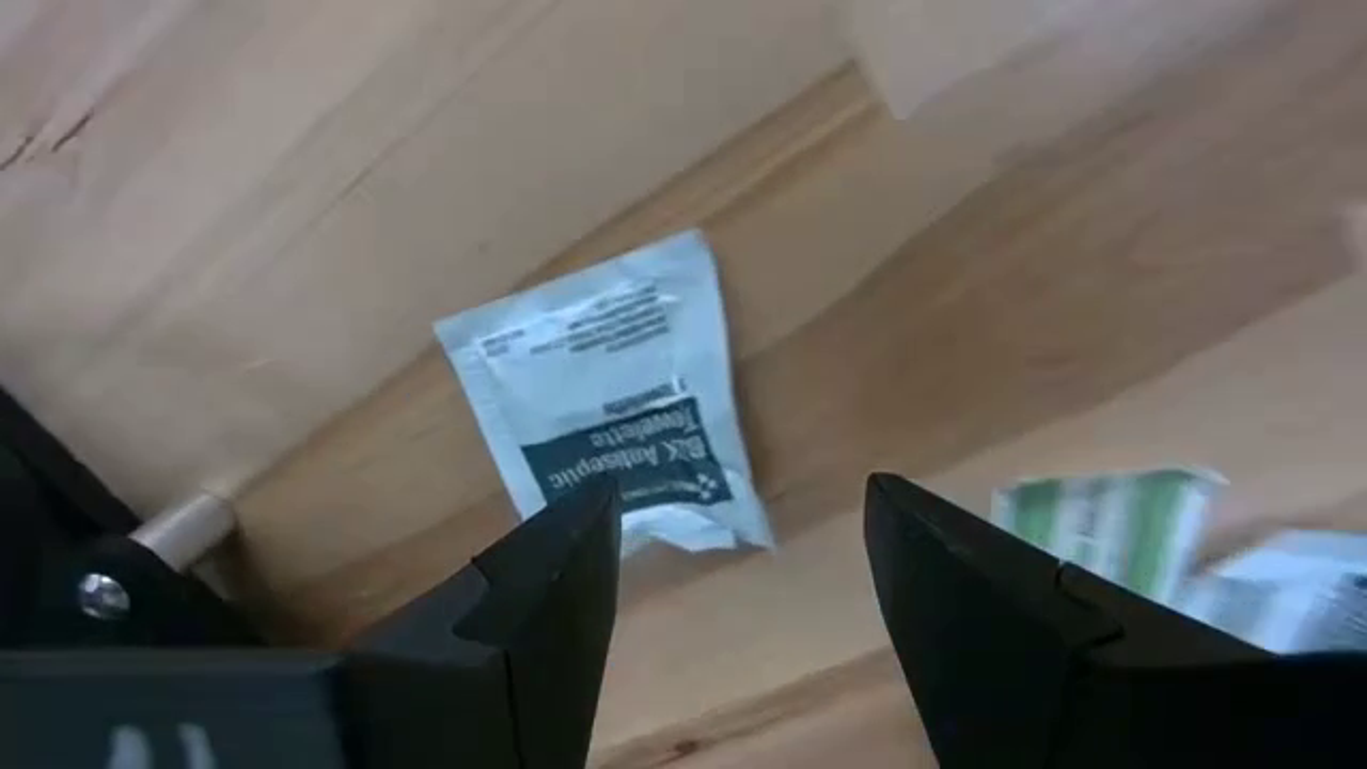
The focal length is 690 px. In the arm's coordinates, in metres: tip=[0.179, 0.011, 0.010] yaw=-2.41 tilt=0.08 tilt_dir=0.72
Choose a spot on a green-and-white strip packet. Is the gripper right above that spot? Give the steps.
Green-and-white strip packet: pixel (1118, 522)
Going straight down, the gripper lands at: (751, 470)
Gap right in the picture ~ 0.064 m
Gap up in the picture ~ -0.008 m
Picture right, in the arm's axes = (cos(yaw), sin(yaw)) = (cos(-2.41), sin(-2.41)) = (-0.744, -0.668)
Picture up, in the arm's axes = (-sin(yaw), cos(yaw)) = (0.668, -0.744)
Move = gap right * picture right + gap up * picture up = 0.064 * (-0.744, -0.668) + (-0.008) * (0.668, -0.744) = (-0.053, -0.037) m
New position = tip + move = (0.179, 0.011) + (-0.053, -0.037) = (0.126, -0.026) m
Distance to move = sqrt((-0.053)**2 + (-0.037)**2) = 0.065 m
Lined up (within 0.02 m)? 0.065 >= 0.02, so no
